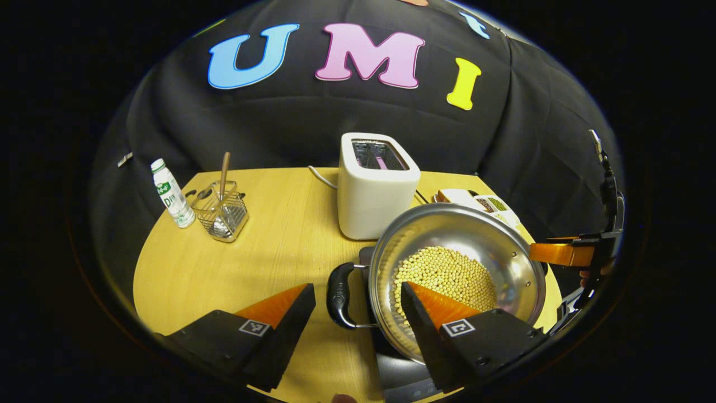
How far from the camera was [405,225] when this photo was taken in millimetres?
227

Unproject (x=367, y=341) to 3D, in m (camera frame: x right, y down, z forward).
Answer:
(0.009, 0.229, 0.195)

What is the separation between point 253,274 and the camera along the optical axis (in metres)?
0.260

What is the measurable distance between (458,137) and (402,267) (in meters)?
0.742

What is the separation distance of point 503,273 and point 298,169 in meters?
0.623

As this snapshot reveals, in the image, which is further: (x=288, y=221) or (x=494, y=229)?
(x=288, y=221)

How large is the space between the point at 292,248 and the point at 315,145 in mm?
450

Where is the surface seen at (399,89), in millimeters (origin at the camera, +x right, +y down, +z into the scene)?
(131, -461, 501)

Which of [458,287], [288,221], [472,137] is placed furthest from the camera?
[472,137]

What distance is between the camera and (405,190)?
0.273 meters

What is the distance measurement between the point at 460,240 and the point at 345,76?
61.2cm

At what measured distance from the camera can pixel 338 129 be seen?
58.7 cm

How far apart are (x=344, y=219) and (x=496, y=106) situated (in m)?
0.961

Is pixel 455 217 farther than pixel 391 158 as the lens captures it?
No

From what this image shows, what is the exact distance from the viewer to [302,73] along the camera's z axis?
1.314 ft

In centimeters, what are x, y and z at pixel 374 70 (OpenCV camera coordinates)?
(4.2, -50.8, 43.6)

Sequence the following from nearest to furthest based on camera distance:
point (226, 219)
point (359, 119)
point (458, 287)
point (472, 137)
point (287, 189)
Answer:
point (458, 287) < point (226, 219) < point (287, 189) < point (359, 119) < point (472, 137)

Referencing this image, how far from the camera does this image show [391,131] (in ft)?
2.056

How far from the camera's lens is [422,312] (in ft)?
0.305

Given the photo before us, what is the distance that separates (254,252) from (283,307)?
0.258 metres

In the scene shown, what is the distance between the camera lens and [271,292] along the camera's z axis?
242 millimetres

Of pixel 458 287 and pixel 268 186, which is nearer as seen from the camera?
pixel 458 287

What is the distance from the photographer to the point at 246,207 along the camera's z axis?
0.390 metres
